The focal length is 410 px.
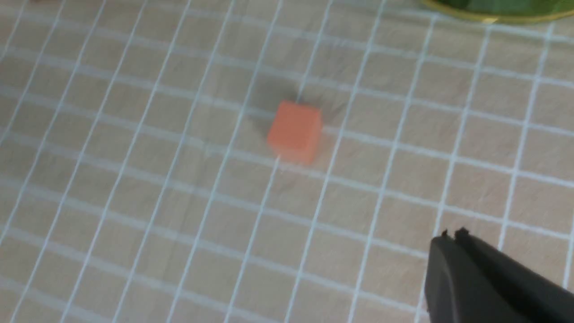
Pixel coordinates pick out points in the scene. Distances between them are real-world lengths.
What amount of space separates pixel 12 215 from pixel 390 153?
14.30 inches

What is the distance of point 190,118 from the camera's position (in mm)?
385

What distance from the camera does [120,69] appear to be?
412 millimetres

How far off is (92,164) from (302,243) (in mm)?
218

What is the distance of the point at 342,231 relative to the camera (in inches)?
13.20

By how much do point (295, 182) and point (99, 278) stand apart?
0.634ft

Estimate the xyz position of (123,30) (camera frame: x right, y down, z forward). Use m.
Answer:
(-0.177, -0.143, 0.421)

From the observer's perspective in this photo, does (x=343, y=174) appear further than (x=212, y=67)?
No

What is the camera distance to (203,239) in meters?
0.35

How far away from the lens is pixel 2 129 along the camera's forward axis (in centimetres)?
42.2

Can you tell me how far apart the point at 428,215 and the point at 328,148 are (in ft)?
0.33

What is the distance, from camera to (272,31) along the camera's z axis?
390 millimetres

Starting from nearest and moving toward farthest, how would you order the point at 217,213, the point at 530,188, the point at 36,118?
the point at 530,188
the point at 217,213
the point at 36,118

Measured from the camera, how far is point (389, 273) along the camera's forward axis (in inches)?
12.58

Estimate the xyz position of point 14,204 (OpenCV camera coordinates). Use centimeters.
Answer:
(-27.4, 3.5, 39.7)

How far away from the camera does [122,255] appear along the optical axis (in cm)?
36.4

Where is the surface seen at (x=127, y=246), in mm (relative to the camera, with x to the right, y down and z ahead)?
(-151, 70, 366)

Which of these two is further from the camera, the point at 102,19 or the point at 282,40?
the point at 102,19

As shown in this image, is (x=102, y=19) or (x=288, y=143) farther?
(x=102, y=19)

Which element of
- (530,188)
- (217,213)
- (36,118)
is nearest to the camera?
(530,188)

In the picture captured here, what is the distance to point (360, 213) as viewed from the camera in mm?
336

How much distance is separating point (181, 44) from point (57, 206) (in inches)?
7.74

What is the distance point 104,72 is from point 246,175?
0.19 m
